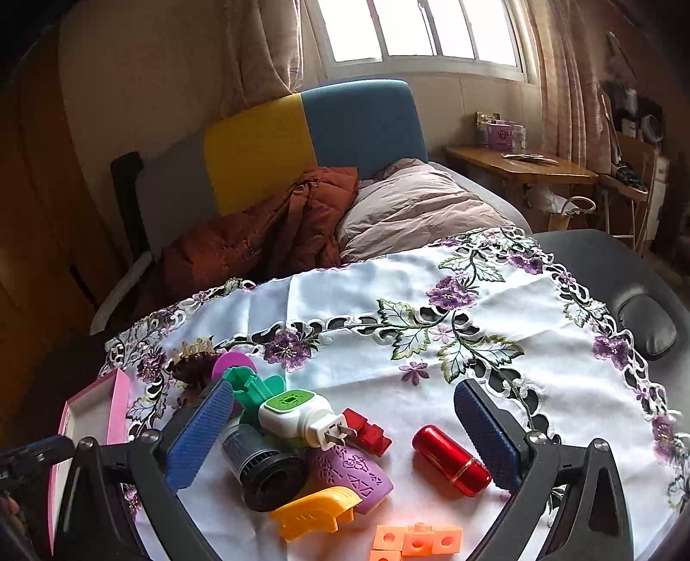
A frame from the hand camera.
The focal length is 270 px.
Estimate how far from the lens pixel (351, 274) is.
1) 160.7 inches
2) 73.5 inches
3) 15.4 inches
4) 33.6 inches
3)
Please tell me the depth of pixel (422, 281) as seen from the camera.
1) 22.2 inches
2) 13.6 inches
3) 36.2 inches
2)
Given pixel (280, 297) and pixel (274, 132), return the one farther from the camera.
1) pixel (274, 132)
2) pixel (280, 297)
1)
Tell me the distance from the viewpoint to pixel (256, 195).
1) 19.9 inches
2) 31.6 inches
2)
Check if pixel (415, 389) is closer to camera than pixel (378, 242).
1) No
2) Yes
2)
